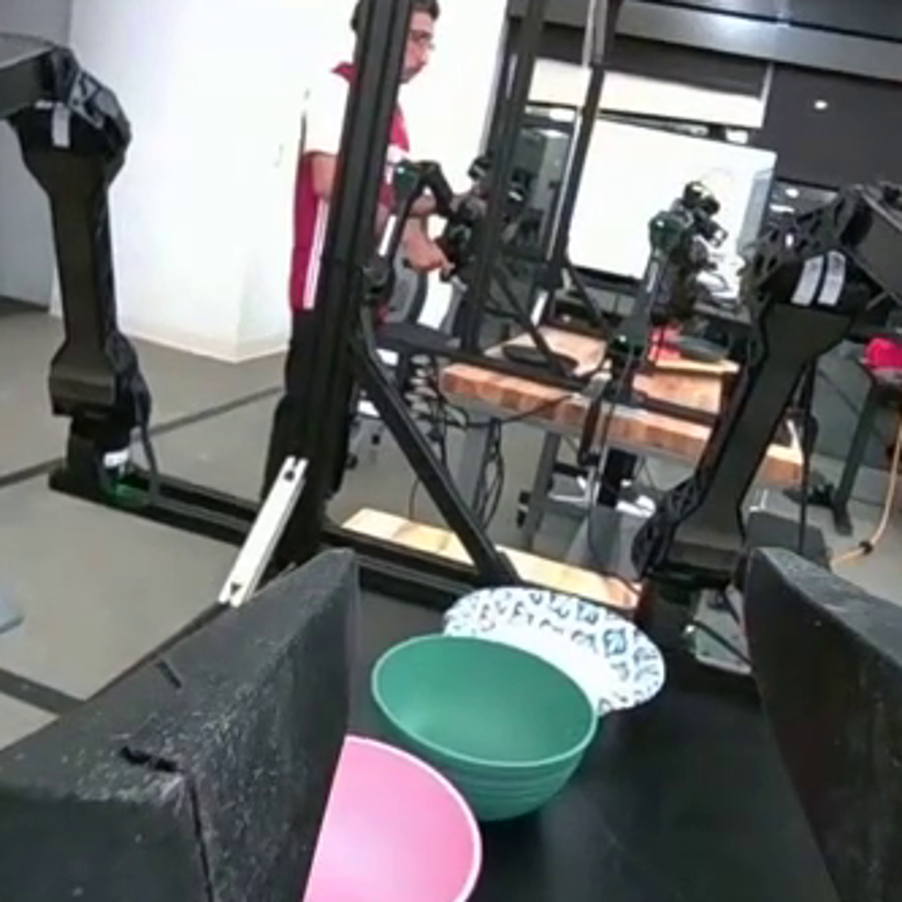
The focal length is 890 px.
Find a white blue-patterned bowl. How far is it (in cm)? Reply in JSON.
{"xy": [534, 618], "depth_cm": 84.9}
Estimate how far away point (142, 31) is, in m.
4.157
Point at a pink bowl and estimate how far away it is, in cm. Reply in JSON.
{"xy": [396, 846], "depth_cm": 49.8}
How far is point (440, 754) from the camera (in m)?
0.532
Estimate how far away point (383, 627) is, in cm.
83.6
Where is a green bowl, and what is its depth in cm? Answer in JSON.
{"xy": [486, 711], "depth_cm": 67.0}
